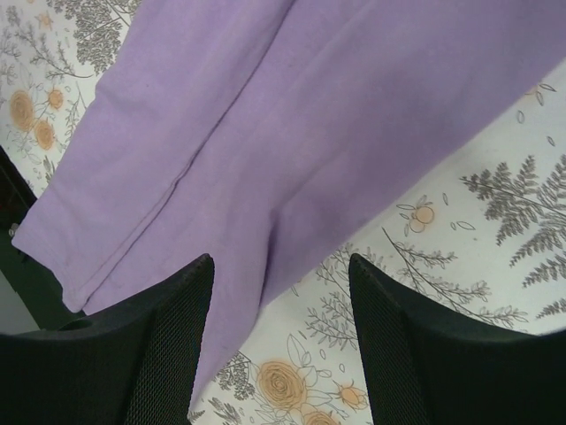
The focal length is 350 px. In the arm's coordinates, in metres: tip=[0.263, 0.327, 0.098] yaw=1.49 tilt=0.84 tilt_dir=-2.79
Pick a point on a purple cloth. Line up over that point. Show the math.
Purple cloth: at (250, 128)
Where the gripper would land: (335, 231)
Error right in the picture: about -0.060 m
Error up in the picture: about 0.066 m
Picture right, in the arm's axes = (cos(yaw), sin(yaw)) = (cos(1.49), sin(1.49)) = (0.081, 0.997)
Picture up, in the arm's axes = (-sin(yaw), cos(yaw)) = (-0.997, 0.081)
Move = error right * picture right + error up * picture up = -0.060 * (0.081, 0.997) + 0.066 * (-0.997, 0.081) = (-0.071, -0.054) m
Goal = tip + move = (0.263, 0.327) + (-0.071, -0.054) = (0.192, 0.273) m
Distance to move = sqrt((-0.071)^2 + (-0.054)^2) = 0.089 m
Lined up already (within 0.02 m)? 0.089 >= 0.02, so no
